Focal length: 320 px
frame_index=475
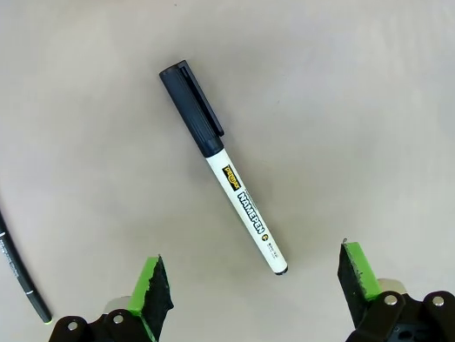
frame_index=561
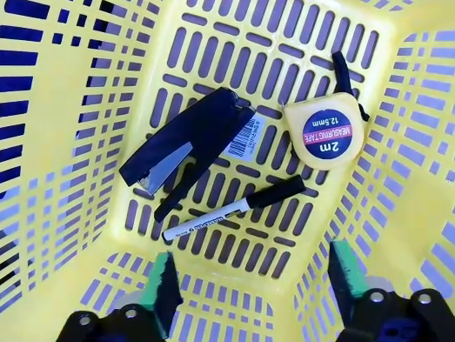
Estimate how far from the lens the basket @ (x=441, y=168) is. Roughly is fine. 15 cm.
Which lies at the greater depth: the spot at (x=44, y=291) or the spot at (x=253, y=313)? The spot at (x=253, y=313).
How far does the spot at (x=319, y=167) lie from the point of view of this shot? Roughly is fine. 24 cm.
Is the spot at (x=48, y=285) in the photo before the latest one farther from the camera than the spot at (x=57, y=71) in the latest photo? Yes.
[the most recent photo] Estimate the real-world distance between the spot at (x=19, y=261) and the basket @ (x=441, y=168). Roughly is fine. 26 cm.
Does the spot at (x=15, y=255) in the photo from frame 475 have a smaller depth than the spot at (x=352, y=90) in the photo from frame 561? Yes.
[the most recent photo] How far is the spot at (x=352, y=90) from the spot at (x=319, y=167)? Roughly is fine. 7 cm.
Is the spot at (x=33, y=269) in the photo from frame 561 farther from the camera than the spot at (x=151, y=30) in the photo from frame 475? Yes.
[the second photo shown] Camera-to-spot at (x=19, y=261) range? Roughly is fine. 16 cm.
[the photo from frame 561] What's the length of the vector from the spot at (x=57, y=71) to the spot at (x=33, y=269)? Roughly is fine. 13 cm.
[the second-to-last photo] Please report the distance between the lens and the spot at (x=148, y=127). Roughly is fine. 17 cm.
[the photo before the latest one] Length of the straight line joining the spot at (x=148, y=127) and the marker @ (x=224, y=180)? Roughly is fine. 5 cm.
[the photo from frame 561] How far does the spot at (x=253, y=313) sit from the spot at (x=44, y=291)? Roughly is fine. 18 cm.
